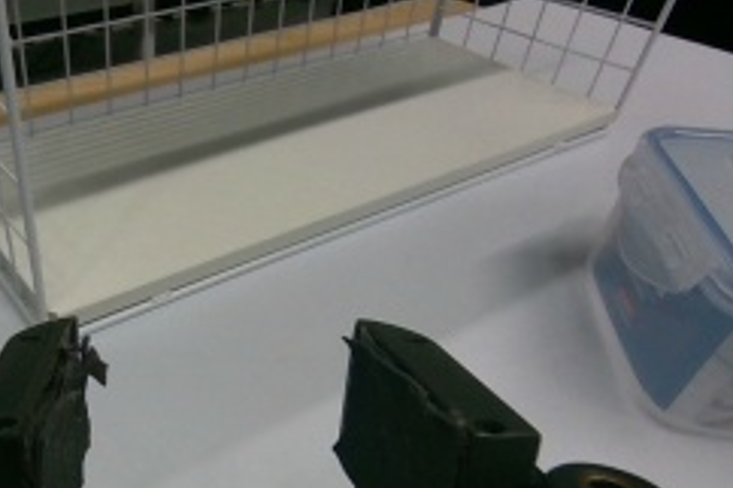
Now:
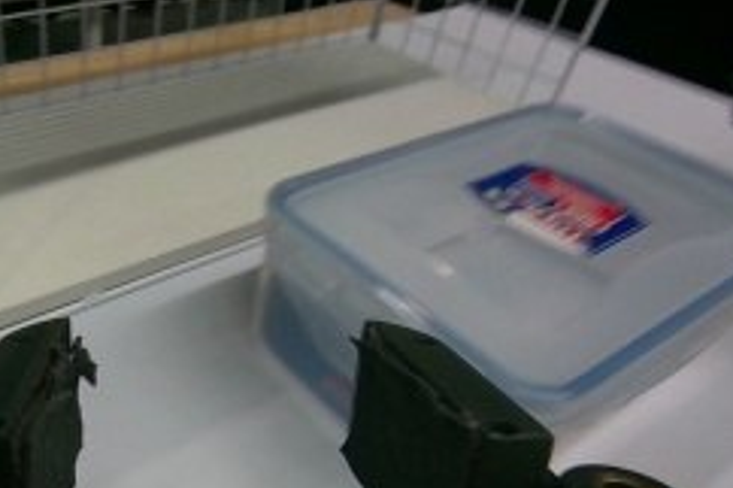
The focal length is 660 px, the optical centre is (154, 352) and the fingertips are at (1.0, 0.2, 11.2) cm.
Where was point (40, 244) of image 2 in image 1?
[109, 246]
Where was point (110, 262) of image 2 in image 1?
[177, 262]
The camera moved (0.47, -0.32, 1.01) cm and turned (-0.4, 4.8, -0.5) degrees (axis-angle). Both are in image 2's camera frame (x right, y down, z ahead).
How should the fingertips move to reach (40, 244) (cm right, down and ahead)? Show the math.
Same point in image 1: (109, 246)
Lens distortion: small
Corrected for the turn = (109, 246) rotated by (0.4, -4.8, 0.5) degrees = (54, 240)
Parallax in x = 54 − 40 = 14 px
Pixels from centre = 54 − 154 = -100 px
Depth = (focal length × move right − pixels from centre × move ahead) / parallax = (660 × 0.47 − (-100) × 1.01) / 14 = (310.2 − (-101)) / 14 = 411.2 / 14 = 29.4 cm
Right of the camera = (x − centre x) × depth / focal length = (40 − 154) × 29.4 / 660 = -5.1 cm
Down from the camera = (y − centre y) × depth / focal length = (244 − 352) × 29.4 / 660 = -4.8 cm
From the fingertips = (right, down, depth) − fingertips = (-5.1, -4.8, 29.4) − (1.0, 0.2, 11.2) = (-6.1, -5.0, 18.2) cm
Would the fingertips close on that exact spot? no
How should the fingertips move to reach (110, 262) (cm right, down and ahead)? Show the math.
Same point in image 1: (177, 262)
Lens distortion: small
Corrected for the turn = (177, 262) rotated by (0.4, -4.8, 0.5) degrees = (122, 257)
Parallax in x = 122 − 110 = 12 px
Pixels from centre = 122 − 154 = -32 px
Depth = (focal length × move right − pixels from centre × move ahead) / parallax = (660 × 0.47 − (-32) × 1.01) / 12 = (310.2 − (-32.32)) / 12 = 342.52 / 12 = 28.5 cm
Right of the camera = (x − centre x) × depth / focal length = (110 − 154) × 28.5 / 660 = -1.9 cm
Down from the camera = (y − centre y) × depth / focal length = (262 − 352) × 28.5 / 660 = -3.9 cm
From the fingertips = (right, down, depth) − fingertips = (-1.9, -3.9, 28.5) − (1.0, 0.2, 11.2) = (-2.9, -4.1, 17.3) cm
Would the fingertips close on that exact spot? no
